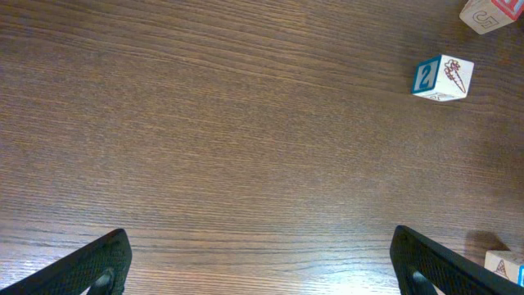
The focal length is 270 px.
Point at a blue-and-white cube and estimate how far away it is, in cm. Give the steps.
Location: (443, 74)
Edge pixels: (437, 100), (448, 55)
Apparent size = sqrt((448 - 437)**2 + (100 - 55)**2) = 46 px
Actual size ~ 3.8 cm
Distance from the camera = focal length * actual size / apparent size = 270 * 3.8 / 46 = 22.3 cm
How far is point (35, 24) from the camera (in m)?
0.21
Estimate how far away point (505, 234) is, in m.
0.27
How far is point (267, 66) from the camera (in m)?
0.23
